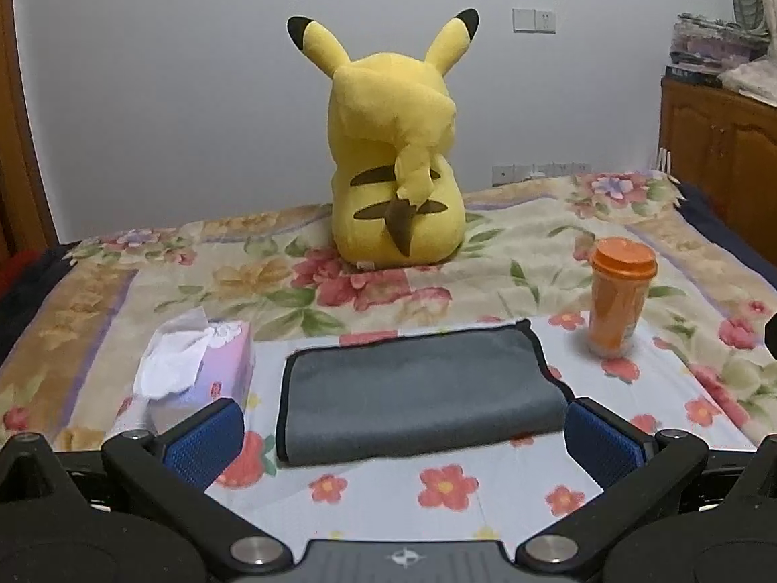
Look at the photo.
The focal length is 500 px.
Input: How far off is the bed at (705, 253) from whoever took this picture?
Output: That's 0.834 m.
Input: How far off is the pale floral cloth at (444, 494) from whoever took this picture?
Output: That's 0.407 m.
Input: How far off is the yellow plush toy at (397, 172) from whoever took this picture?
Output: That's 0.745 m.
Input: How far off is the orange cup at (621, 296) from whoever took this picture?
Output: That's 0.520 m.
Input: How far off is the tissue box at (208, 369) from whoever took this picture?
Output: That's 0.479 m.
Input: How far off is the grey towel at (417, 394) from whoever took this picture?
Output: That's 0.508 m.
